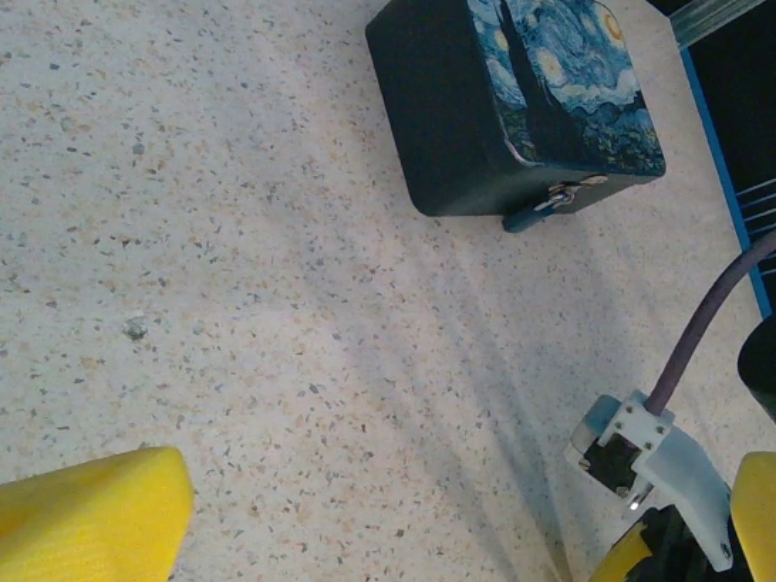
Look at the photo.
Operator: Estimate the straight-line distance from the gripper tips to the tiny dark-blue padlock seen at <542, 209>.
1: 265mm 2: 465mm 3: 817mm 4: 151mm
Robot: 1
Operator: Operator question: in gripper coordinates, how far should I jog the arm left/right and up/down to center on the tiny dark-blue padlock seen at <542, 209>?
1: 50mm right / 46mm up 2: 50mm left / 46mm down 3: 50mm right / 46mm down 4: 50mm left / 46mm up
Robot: 3
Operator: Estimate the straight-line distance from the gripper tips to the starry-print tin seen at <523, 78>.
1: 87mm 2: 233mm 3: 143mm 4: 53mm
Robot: 2
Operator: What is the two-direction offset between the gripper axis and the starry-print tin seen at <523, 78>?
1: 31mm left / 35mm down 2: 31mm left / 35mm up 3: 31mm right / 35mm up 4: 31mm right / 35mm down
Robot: 3
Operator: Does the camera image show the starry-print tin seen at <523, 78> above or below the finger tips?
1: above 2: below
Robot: 1
